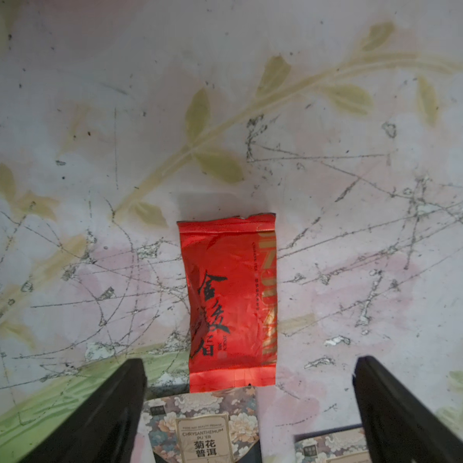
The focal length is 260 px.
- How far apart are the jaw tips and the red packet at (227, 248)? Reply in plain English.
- The distance from the fingertips to the red packet at (227, 248) is 0.065 metres.
